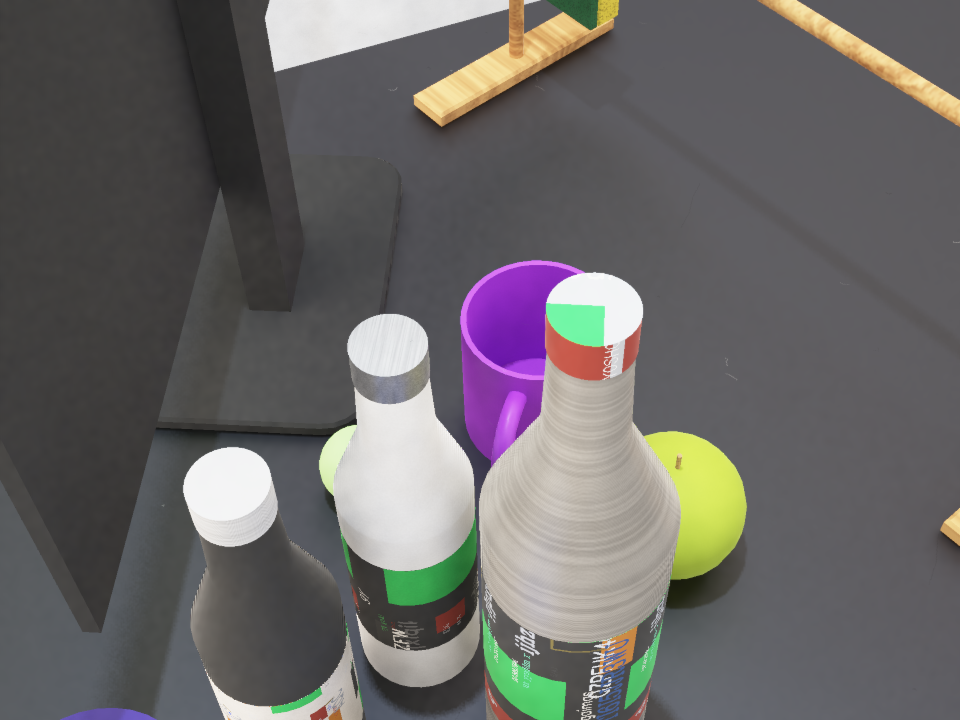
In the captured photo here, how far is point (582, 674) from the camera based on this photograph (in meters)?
0.53

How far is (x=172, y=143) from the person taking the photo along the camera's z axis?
636mm

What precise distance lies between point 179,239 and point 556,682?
0.926ft

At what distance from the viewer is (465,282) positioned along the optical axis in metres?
0.83

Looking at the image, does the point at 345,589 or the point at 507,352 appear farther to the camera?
the point at 507,352

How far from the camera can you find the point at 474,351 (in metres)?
0.68

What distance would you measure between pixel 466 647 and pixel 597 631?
0.530ft

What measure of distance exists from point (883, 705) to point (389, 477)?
0.28 m

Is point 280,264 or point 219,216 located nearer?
point 280,264

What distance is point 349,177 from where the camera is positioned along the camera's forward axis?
87.1 centimetres

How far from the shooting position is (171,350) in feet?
2.13

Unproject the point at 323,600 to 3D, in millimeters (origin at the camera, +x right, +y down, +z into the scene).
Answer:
(-61, 93, 522)

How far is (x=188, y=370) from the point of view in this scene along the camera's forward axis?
2.542 ft

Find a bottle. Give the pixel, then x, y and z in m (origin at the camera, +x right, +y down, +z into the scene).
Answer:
(406, 513), at (-0.030, 0.062, 0.545)

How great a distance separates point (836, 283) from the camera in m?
0.82

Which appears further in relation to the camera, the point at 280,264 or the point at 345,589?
the point at 280,264

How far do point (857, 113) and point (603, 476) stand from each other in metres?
0.55

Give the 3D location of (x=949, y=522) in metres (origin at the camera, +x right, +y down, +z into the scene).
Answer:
(0.245, 0.085, 0.701)
